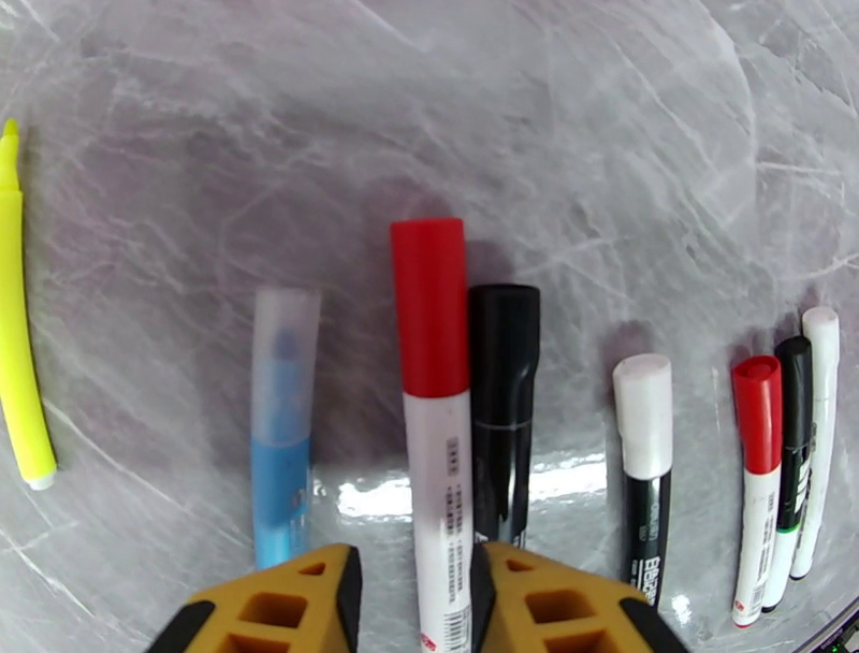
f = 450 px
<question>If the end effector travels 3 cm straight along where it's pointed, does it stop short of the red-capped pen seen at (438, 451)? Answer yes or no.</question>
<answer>no</answer>
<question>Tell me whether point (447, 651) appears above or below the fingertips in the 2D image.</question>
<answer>below</answer>
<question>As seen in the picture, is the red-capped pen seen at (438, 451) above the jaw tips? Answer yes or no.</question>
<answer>yes</answer>
